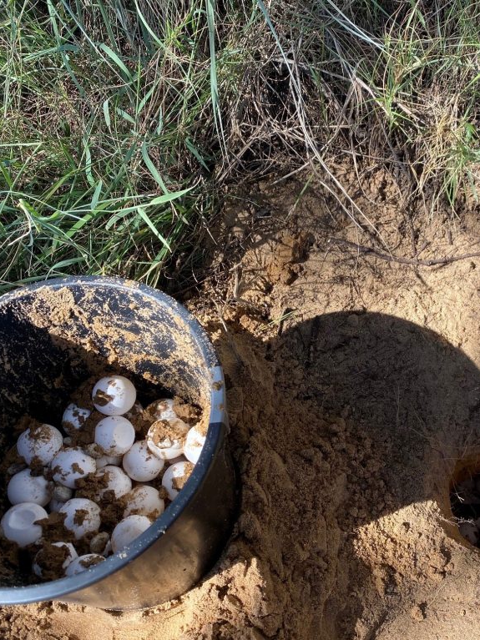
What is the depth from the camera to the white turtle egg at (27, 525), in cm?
64.4
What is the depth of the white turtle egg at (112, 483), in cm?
68.3
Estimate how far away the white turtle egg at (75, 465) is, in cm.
68.1
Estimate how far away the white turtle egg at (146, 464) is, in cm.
69.2
